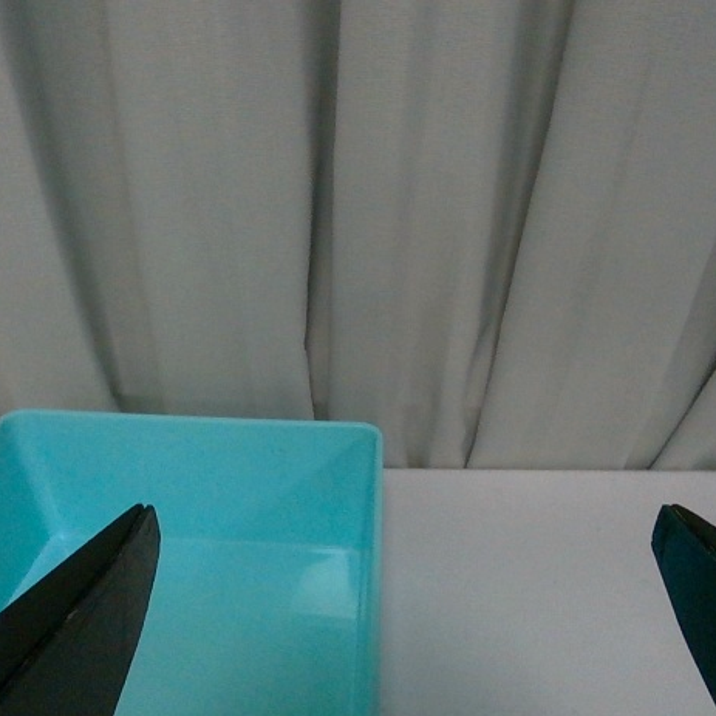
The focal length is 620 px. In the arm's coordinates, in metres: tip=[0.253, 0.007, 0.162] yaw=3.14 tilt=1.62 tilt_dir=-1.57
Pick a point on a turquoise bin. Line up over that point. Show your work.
Turquoise bin: at (204, 572)
Where the gripper would land: below the picture
Gap right in the picture ≈ -0.094 m
Gap up in the picture ≈ 0.227 m
Picture right, in the arm's axes = (cos(yaw), sin(yaw)) = (cos(3.14), sin(3.14)) = (-1.000, 0.002)
Picture up, in the arm's axes = (-sin(yaw), cos(yaw)) = (-0.002, -1.000)
Move = gap right × picture right + gap up × picture up = -0.094 × (-1.000, 0.002) + 0.227 × (-0.002, -1.000) = (0.094, -0.227) m
Goal = tip + move = (0.253, 0.007) + (0.094, -0.227) = (0.347, -0.220) m
Distance to move = √(0.094² + (-0.227)²) = 0.246 m
Lined up before the move (within 0.02 m)? 0.246 ≥ 0.02, so no
